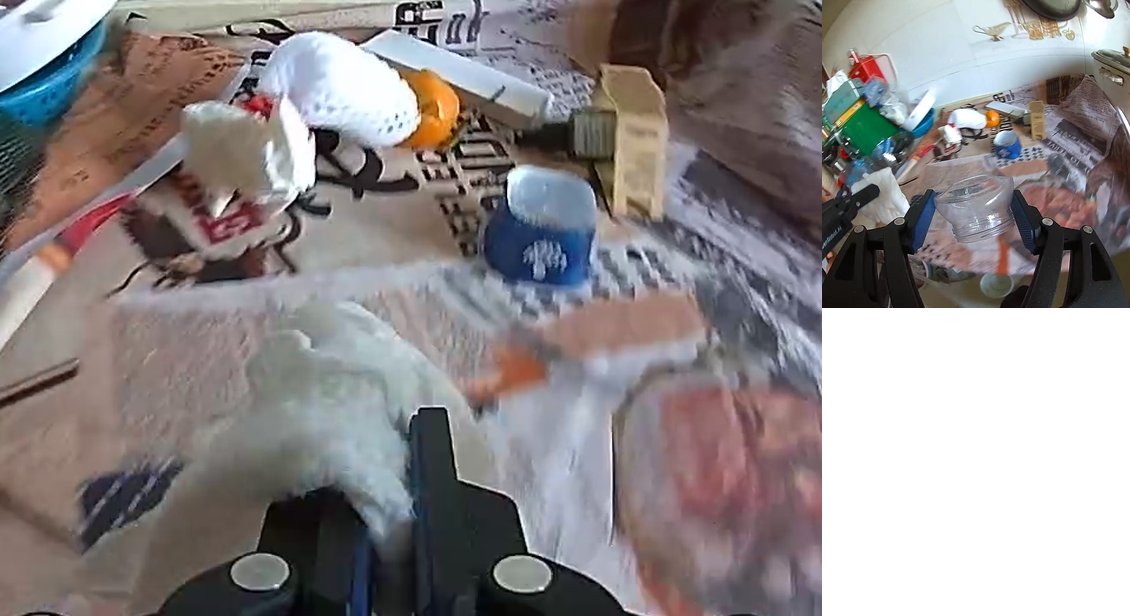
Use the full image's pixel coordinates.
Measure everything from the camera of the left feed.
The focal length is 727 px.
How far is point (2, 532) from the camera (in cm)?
26.2
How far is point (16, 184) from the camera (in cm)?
34.5
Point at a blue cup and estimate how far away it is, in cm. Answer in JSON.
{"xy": [541, 229], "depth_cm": 39.4}
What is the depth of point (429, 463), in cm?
10.1
